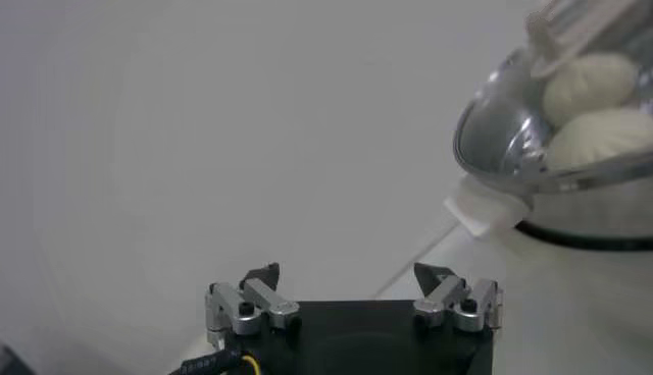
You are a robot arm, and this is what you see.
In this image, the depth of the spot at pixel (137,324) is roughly 649 millimetres.
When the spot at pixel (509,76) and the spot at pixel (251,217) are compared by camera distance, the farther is the spot at pixel (251,217).
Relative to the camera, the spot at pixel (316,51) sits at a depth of 539 millimetres.
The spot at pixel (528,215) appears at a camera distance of 257 millimetres.
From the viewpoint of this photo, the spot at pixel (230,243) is 617 millimetres away.
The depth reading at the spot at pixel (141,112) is 550 millimetres.
